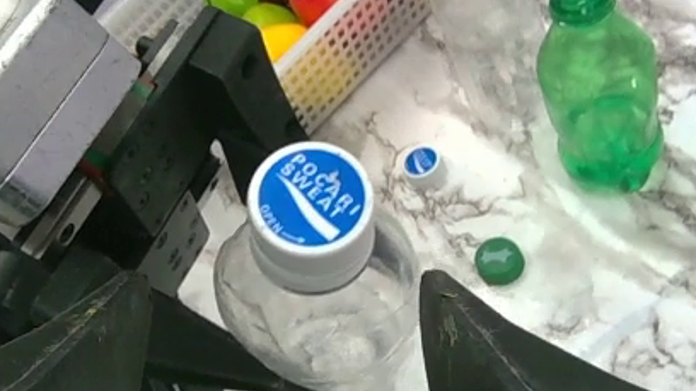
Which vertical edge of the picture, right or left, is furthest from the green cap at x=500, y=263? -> left
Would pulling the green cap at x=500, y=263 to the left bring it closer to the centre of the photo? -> yes
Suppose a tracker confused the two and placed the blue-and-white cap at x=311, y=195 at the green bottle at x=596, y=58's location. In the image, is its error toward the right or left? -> right
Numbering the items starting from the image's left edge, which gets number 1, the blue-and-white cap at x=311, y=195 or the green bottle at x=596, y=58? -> the blue-and-white cap
